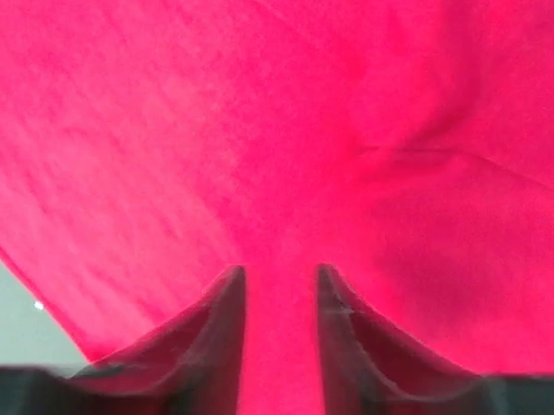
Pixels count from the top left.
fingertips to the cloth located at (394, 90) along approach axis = 0.07m
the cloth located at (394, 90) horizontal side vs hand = right
